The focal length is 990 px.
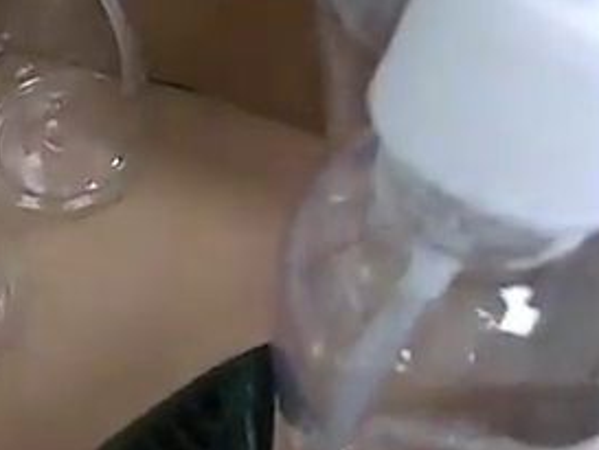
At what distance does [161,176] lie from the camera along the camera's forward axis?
0.222 m

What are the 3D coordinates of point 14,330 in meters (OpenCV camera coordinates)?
(-0.057, 0.021, 0.201)

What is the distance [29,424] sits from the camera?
0.621ft

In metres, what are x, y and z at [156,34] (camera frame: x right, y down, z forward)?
(-0.031, -0.042, 0.224)

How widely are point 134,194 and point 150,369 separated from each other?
4.4 cm

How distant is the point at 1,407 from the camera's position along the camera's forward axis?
191 mm

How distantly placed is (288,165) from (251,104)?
0.018 meters

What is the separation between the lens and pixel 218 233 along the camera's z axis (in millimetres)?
212

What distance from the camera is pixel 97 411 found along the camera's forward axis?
0.623 feet

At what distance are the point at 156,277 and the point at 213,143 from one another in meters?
0.037

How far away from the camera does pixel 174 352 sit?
0.197 meters

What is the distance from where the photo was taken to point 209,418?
118 mm

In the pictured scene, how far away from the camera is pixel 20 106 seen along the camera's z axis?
22.9 centimetres

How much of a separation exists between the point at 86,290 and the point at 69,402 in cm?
2.5

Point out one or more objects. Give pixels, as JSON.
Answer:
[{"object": "spray-topped bottle", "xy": [516, 301]}]
